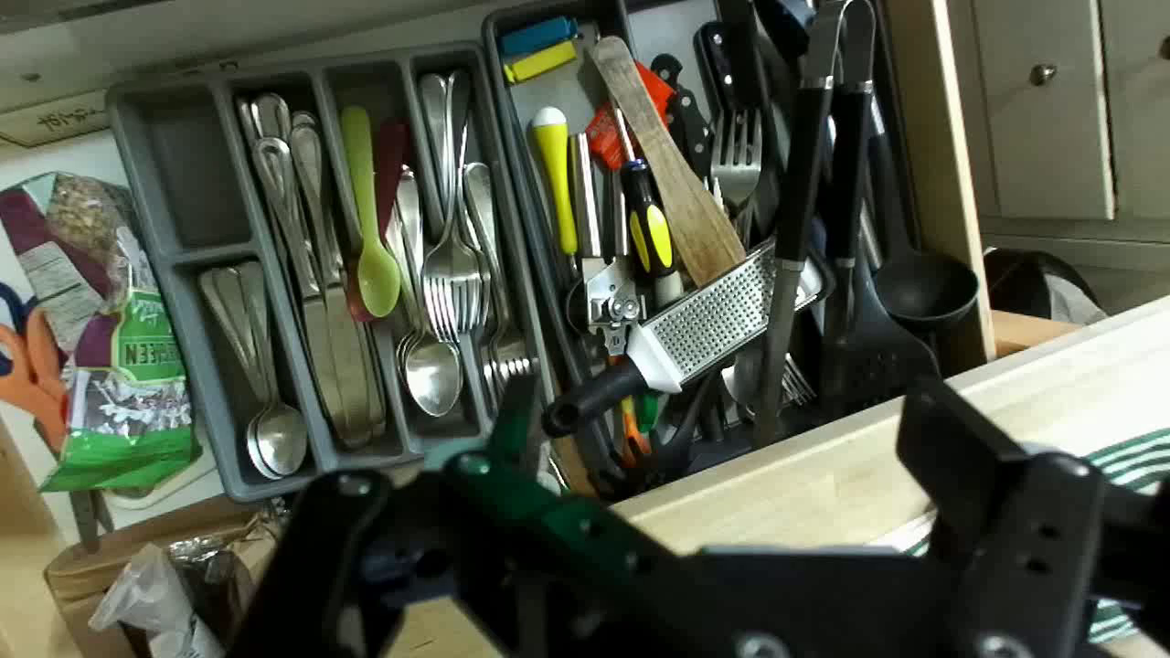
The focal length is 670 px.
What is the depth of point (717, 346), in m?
0.558
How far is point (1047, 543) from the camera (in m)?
0.089
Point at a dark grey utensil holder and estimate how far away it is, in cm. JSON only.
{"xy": [187, 174], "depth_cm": 49.3}
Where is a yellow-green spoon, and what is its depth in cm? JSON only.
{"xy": [377, 275], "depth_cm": 51.5}
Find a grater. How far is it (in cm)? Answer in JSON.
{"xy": [713, 314], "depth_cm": 55.8}
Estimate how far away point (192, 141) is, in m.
0.490
